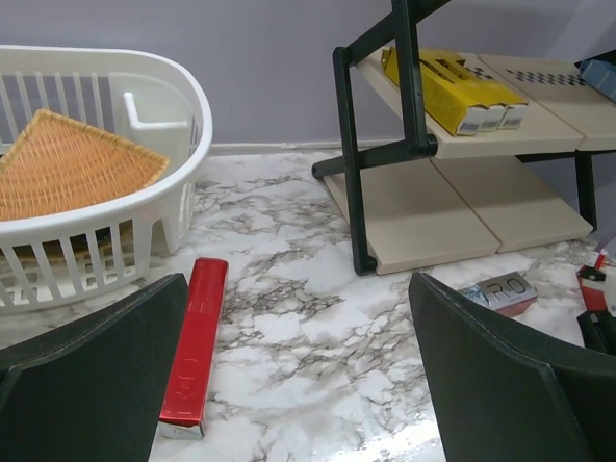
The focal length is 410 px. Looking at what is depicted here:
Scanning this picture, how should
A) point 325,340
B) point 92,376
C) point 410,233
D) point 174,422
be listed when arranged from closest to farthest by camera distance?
point 92,376 → point 174,422 → point 325,340 → point 410,233

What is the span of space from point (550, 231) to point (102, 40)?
778 mm

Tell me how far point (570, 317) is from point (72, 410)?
27.59 inches

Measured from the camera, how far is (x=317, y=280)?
0.56m

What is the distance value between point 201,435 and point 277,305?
17.8cm

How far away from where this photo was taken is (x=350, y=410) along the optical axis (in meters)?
0.45

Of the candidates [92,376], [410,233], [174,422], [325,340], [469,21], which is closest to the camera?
[92,376]

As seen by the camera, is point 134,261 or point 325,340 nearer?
point 134,261

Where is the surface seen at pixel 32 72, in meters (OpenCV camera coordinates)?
(-0.362, -0.209, 0.534)

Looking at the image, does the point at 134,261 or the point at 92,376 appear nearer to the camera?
the point at 92,376

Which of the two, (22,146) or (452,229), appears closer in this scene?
(22,146)

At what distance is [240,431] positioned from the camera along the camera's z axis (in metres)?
0.41

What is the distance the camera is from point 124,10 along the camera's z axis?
544 millimetres

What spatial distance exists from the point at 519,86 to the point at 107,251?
0.61 metres

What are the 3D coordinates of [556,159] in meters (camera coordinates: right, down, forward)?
(0.497, -0.143, 0.805)

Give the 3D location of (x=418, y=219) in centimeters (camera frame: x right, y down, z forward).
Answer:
(17.9, -1.9, 65.7)

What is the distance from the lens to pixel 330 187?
692mm

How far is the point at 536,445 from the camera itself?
6.7 centimetres

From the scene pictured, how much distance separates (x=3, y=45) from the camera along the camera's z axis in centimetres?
50.8

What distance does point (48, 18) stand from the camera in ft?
1.71

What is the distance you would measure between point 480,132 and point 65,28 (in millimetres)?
545

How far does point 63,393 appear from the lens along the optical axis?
78 mm

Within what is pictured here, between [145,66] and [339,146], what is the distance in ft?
1.26
